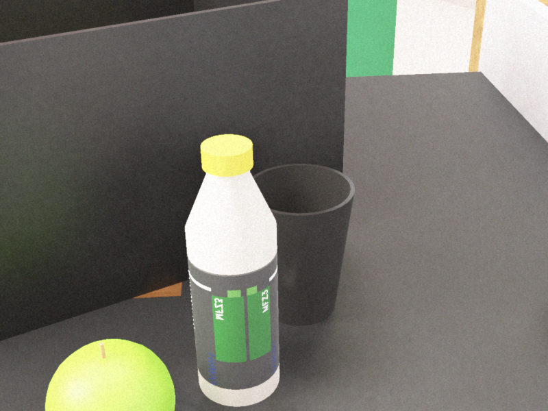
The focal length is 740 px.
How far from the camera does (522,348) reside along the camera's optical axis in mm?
539

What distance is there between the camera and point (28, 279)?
0.546 m

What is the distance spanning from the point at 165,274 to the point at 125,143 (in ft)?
0.406

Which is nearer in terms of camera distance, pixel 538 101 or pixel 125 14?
pixel 125 14

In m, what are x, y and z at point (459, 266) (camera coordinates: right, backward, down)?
(0.159, -0.632, 0.052)

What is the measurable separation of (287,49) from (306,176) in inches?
3.90

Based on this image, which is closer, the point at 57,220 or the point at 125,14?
the point at 57,220

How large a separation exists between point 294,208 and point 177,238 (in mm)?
98

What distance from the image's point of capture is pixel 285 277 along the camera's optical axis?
540 millimetres

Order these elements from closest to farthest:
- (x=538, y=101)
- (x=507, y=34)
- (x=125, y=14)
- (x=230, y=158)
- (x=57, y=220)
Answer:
1. (x=230, y=158)
2. (x=57, y=220)
3. (x=125, y=14)
4. (x=538, y=101)
5. (x=507, y=34)

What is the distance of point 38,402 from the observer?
19.70 inches

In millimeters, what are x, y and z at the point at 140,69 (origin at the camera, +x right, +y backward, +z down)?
(-94, -520, -95)

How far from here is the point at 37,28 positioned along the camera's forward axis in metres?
0.762

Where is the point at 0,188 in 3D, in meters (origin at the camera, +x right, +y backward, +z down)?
(-0.187, -0.506, -0.012)

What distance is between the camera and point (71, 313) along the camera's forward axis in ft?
1.895

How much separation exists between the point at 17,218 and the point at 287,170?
201 mm

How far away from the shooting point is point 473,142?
850mm

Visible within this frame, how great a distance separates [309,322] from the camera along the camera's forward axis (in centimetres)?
56.6

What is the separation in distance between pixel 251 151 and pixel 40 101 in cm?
16.2

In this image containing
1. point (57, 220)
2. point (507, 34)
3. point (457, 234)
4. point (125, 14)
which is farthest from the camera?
point (507, 34)

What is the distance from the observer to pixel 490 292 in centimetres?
59.9

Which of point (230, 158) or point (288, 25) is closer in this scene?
point (230, 158)

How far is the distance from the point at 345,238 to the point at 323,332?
0.075 meters
